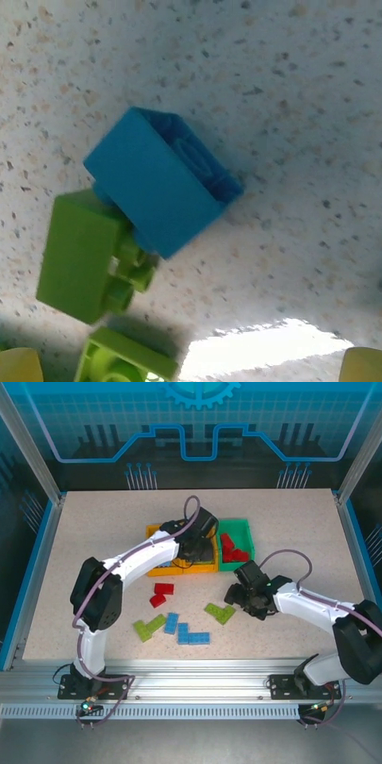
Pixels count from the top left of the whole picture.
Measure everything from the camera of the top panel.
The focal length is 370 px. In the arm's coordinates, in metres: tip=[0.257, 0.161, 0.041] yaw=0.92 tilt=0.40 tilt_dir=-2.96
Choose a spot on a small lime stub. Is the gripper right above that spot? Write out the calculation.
Small lime stub: pixel (84, 255)
Going straight down, the gripper lands at: (217, 316)
Error right in the image ≈ -0.027 m
Error up in the image ≈ 0.027 m
Image right, in the arm's axes = (cos(yaw), sin(yaw)) = (cos(0.92), sin(0.92)) = (0.606, 0.796)
Image up, in the arm's axes = (-sin(yaw), cos(yaw)) = (-0.796, 0.606)
Move = error right × image right + error up × image up = -0.027 × (0.606, 0.796) + 0.027 × (-0.796, 0.606) = (-0.038, -0.005) m
Target = tip + move = (0.257, 0.161) + (-0.038, -0.005) = (0.219, 0.156) m
Length of the move = √((-0.038)² + (-0.005)²) = 0.038 m
Lined up (within 0.02 m)? 0.038 ≥ 0.02, so no
